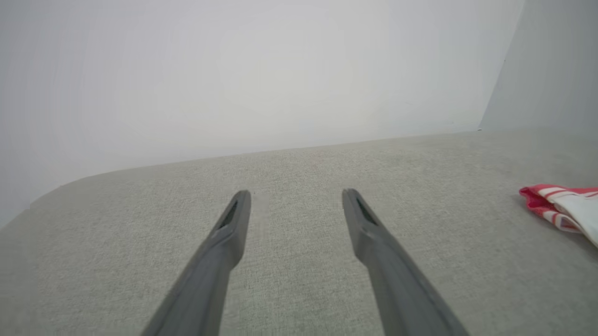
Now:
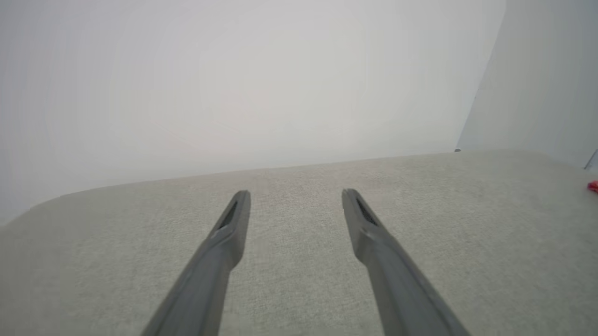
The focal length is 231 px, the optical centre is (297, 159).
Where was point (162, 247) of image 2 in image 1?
[174, 225]
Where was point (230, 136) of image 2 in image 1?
[241, 118]
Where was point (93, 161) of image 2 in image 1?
[107, 146]
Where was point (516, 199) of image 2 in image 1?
[548, 175]
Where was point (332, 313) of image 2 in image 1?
[351, 290]
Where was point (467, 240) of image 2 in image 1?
[496, 217]
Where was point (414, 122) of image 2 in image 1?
[433, 100]
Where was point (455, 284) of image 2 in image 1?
[485, 262]
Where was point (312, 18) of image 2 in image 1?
out of view
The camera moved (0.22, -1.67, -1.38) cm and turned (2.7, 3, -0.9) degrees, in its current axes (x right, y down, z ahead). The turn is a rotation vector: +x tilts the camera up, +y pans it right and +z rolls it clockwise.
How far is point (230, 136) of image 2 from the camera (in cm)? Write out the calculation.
Same point in image 1: (241, 118)
Lens distortion: small
With the camera's turn undone = (241, 118) rotated by (-2.7, -3, 0.9) degrees = (229, 128)
Shift in y = 128 - 136 = -8 px, too small to triangulate
Depth by eye ≈ 54.9 cm
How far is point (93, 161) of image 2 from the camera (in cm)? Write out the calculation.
Same point in image 1: (107, 146)
Lens distortion: too large to triangulate
Depth by eye ≈ 49.7 cm
